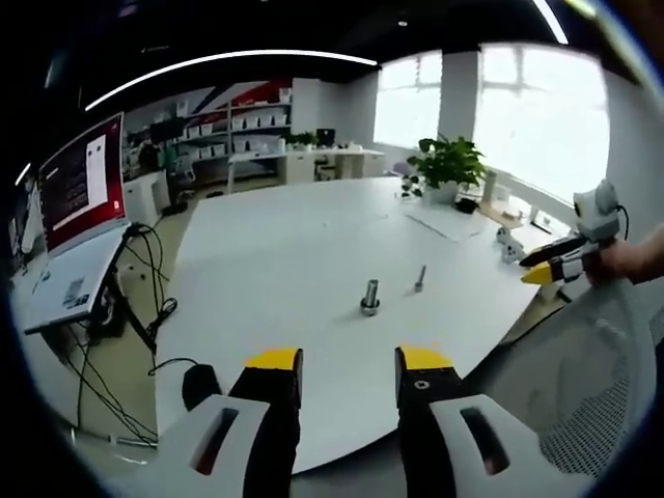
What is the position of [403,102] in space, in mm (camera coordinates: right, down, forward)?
(1049, -2744, 3237)

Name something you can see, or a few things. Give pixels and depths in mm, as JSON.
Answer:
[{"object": "white table", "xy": [311, 249], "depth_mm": 584}]

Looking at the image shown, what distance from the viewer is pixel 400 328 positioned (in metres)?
0.36

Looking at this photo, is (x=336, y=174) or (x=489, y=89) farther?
(x=336, y=174)

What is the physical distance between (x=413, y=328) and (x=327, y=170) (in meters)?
4.82

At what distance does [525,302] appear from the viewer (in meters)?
0.41

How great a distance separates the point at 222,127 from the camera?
405.1 cm

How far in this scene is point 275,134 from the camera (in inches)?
183.09

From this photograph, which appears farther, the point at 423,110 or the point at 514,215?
the point at 423,110

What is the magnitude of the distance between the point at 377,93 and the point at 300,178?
2.78 meters

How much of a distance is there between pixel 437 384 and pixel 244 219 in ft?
2.67

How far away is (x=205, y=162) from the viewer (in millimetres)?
4193

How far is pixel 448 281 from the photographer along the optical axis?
481 mm

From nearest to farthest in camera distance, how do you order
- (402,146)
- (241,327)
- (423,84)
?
1. (241,327)
2. (423,84)
3. (402,146)

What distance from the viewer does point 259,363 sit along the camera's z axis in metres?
0.09

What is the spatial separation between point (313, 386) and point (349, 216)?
62.0 centimetres

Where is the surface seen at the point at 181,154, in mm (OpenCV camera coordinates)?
(-4006, -2391, 3826)

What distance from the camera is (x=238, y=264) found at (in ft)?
1.66
